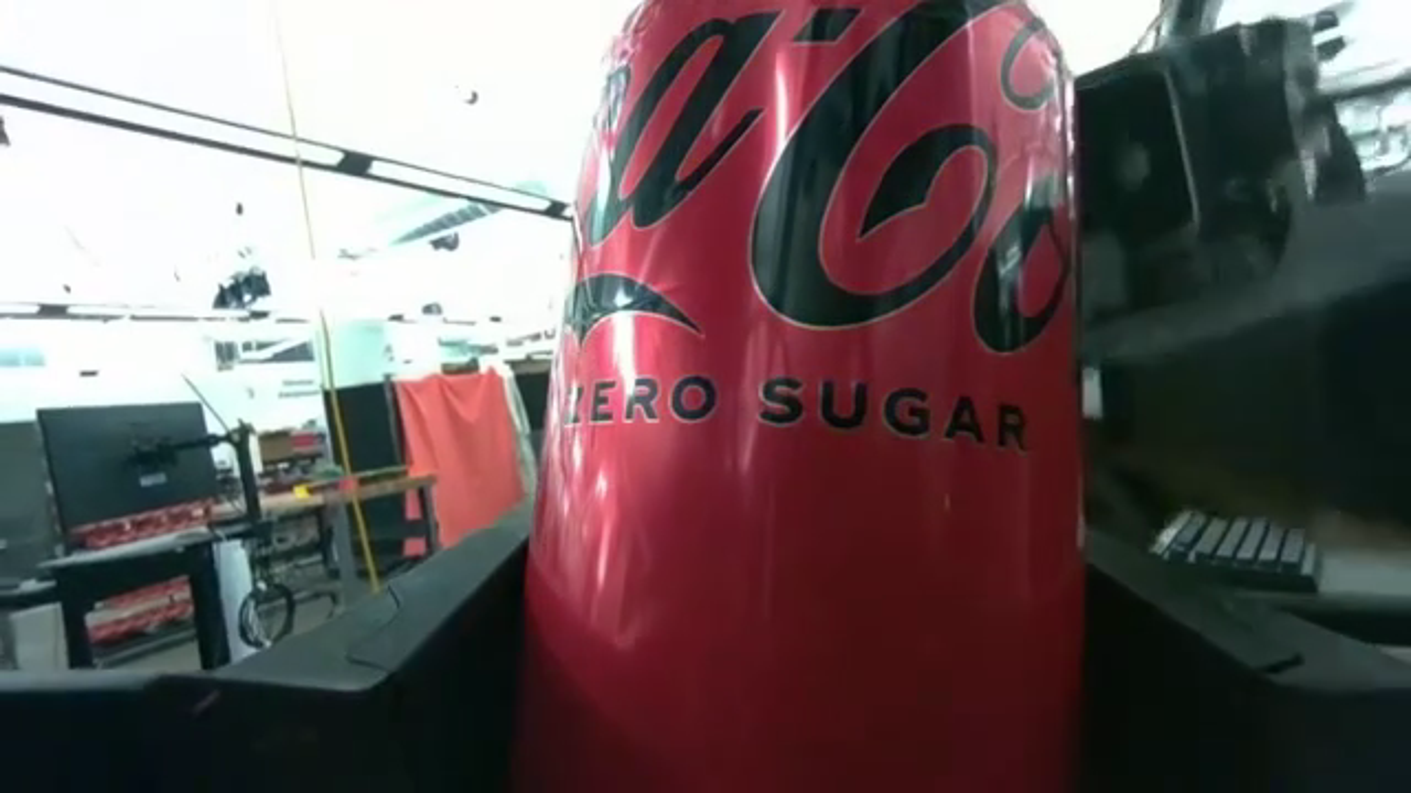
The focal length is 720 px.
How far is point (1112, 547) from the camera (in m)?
0.09
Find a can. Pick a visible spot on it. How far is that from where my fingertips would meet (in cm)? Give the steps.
Where the fingertips would meet: pixel (778, 528), depth ≈ 11.0 cm
Can: pixel (805, 377), depth ≈ 6.7 cm
Ahead = object depth - fingertip depth = 6.7 - 11.0 = -4.3 cm
Right of the fingertips ≈ -0.1 cm
Down from the fingertips ≈ -2.1 cm
Distance = sqrt(ahead^2 + right^2 + down^2) = sqrt((-4.3)^2 + (-0.1)^2 + (-2.1)^2) = 4.8 cm
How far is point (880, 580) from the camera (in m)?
0.06
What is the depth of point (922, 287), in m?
0.07
